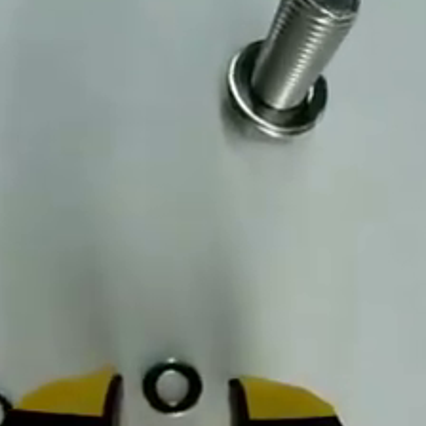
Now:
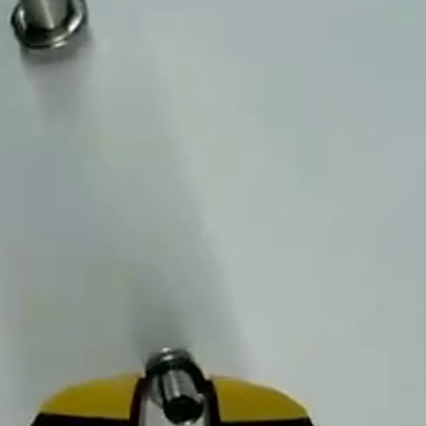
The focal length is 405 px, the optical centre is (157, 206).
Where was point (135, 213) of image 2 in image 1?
[339, 364]
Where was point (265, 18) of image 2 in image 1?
out of view
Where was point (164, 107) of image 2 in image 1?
[384, 239]
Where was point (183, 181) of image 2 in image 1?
[389, 332]
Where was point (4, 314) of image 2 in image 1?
out of view
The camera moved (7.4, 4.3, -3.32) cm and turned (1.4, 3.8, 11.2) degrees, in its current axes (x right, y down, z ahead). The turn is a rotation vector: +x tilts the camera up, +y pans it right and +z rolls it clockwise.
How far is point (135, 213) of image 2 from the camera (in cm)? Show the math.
Same point in image 1: (339, 364)
Lens distortion: too large to triangulate
Depth ≈ 16.1 cm
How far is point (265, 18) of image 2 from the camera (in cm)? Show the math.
Same point in image 1: out of view, so can't triangulate
Depth ≈ 18.7 cm
